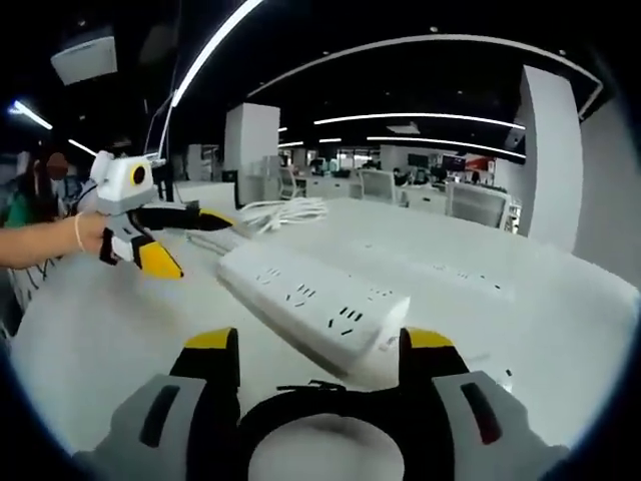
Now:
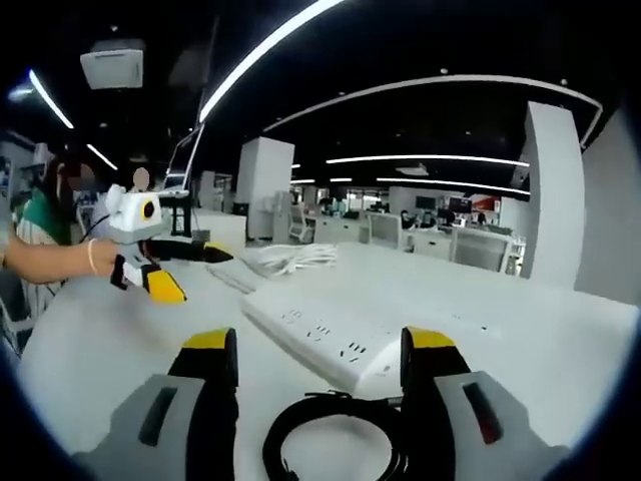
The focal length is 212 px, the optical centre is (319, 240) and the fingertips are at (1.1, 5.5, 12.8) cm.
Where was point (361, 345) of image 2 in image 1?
[355, 310]
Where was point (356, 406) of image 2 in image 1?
[350, 401]
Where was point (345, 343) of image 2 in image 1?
[335, 309]
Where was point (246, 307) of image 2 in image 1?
[220, 269]
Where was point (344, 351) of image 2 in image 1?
[333, 319]
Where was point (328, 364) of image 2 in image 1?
[313, 335]
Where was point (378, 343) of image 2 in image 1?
[377, 308]
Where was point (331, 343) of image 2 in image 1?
[316, 308]
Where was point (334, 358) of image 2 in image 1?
[321, 328]
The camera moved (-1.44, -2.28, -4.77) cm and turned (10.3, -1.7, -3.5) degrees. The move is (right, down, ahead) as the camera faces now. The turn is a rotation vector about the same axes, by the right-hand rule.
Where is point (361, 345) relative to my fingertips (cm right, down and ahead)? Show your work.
Match in image 1: (355, 310)
Lens distortion: too large to triangulate
Depth by eye: about 19.7 cm
Right of the camera: about 4.3 cm
Down from the camera: about 10.8 cm
Offset = (right, down, depth) - fingertips = (4.3, 10.8, 19.7) - (1.1, 5.5, 12.8) = (3.2, 5.3, 6.9) cm
Between the fingers? no
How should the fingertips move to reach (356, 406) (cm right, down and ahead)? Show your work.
Match in image 1: (350, 401)
Lens distortion: too large to triangulate
Depth by eye: about 12.0 cm
Right of the camera: about 2.8 cm
Down from the camera: about 12.4 cm
Offset = (right, down, depth) - fingertips = (2.8, 12.4, 12.0) - (1.1, 5.5, 12.8) = (1.7, 6.9, -0.8) cm
Between the fingers? no
